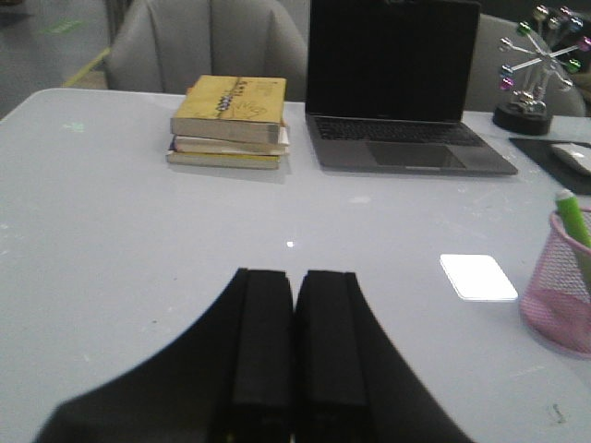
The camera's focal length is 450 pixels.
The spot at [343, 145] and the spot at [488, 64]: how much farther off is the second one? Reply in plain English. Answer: 34.7 cm farther.
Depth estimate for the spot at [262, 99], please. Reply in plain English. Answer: Around 68.3 cm.
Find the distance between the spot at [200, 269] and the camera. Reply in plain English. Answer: It's about 43.7 cm away.
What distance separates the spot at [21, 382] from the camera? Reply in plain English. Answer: That's 31.4 cm.
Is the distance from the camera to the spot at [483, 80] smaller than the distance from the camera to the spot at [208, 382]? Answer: no
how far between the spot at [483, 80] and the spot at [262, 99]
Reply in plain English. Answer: roughly 62.6 cm
